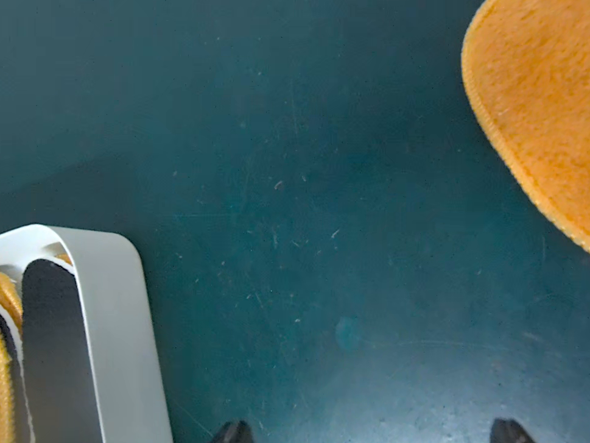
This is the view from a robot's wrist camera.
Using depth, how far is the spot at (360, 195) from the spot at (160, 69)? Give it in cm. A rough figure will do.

13 cm

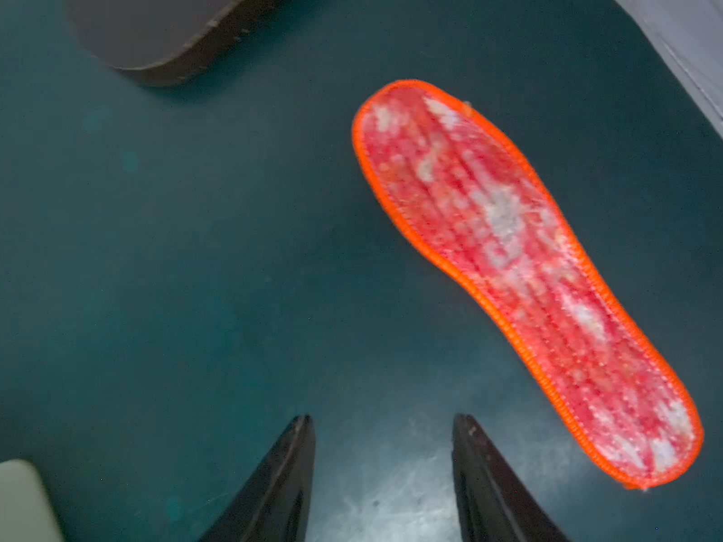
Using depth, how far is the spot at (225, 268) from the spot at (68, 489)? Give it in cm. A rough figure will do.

18 cm

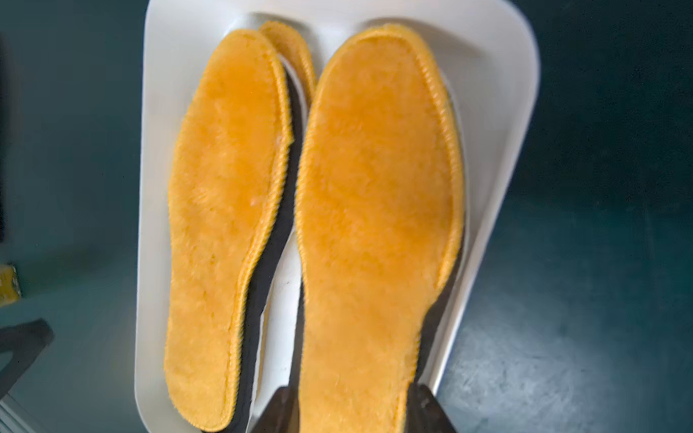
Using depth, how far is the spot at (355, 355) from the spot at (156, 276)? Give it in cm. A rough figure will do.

15 cm

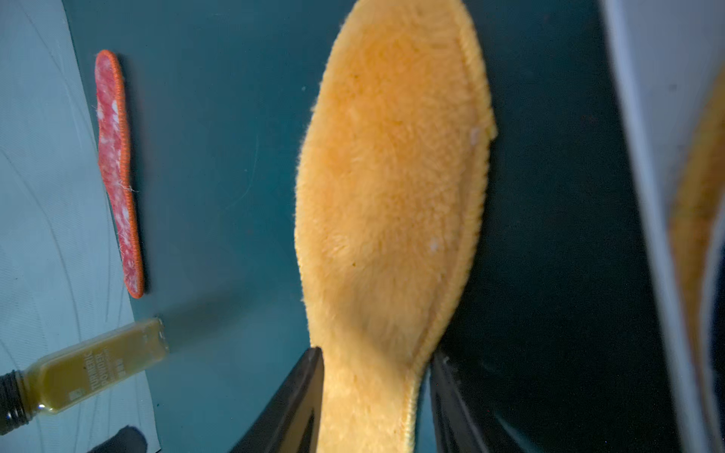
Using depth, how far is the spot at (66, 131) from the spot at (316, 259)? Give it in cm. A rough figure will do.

46 cm

